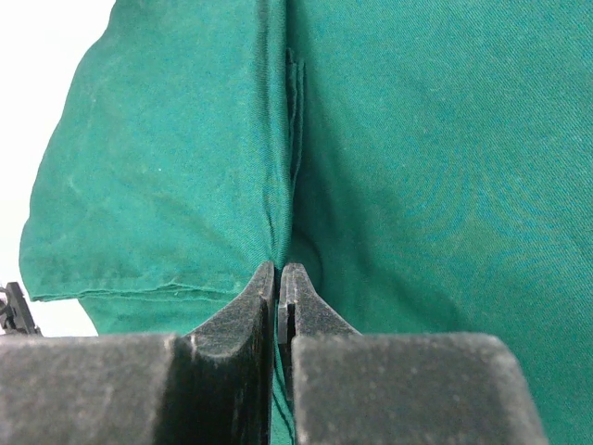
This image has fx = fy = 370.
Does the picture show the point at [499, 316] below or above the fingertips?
In the picture, the point at [499, 316] is below the fingertips.
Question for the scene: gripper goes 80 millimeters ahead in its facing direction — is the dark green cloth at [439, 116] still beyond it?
no
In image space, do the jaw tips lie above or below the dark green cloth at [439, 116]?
In the photo, the jaw tips are below the dark green cloth at [439, 116].
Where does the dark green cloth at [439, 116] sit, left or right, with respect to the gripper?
Right for the dark green cloth at [439, 116].
